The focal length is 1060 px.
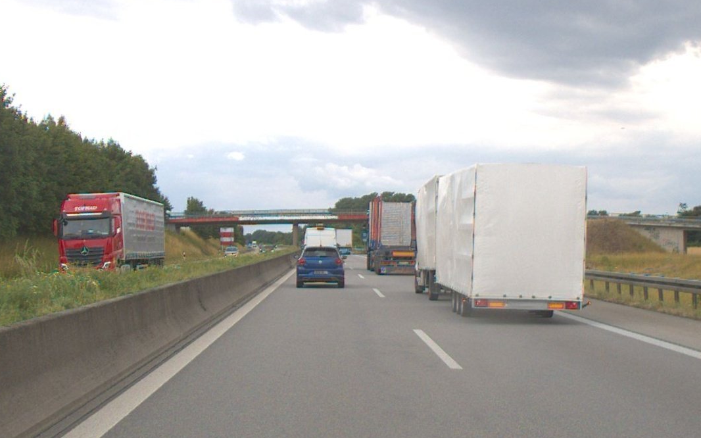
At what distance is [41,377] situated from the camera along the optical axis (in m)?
9.18

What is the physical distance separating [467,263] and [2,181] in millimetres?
52976

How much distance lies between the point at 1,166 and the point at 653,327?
55798mm

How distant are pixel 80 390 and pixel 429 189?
68.3 feet

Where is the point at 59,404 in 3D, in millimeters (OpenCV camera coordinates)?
(-2501, 1522, 9111)

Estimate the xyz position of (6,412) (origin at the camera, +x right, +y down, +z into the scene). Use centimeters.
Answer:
(-257, 138, 793)

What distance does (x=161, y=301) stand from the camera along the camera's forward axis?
52.1 ft

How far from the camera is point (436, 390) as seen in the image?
11.0 meters

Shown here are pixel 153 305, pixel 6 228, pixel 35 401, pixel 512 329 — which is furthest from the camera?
pixel 6 228

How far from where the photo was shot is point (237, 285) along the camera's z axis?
28717mm

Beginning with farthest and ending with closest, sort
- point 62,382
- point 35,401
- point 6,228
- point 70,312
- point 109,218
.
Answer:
point 6,228 → point 109,218 → point 70,312 → point 62,382 → point 35,401

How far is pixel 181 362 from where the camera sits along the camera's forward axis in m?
13.6

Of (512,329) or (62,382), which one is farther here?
(512,329)

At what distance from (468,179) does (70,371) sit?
43.0 feet

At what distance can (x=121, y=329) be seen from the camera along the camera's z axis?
12760 millimetres

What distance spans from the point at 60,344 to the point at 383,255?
43.4 m

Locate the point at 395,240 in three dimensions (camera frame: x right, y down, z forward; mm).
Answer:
(2669, 1211, 62652)

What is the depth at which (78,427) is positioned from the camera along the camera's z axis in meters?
8.66

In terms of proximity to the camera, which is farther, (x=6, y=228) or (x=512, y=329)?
(x=6, y=228)

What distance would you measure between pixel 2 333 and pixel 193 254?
20480 millimetres

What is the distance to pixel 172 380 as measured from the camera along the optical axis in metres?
11.9

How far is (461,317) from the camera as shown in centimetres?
2183

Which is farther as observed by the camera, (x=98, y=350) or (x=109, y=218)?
(x=109, y=218)
